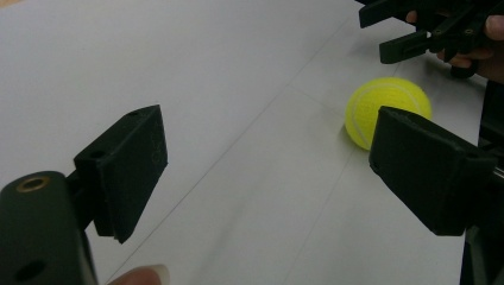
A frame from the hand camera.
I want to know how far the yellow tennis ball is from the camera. ~8.3 inches
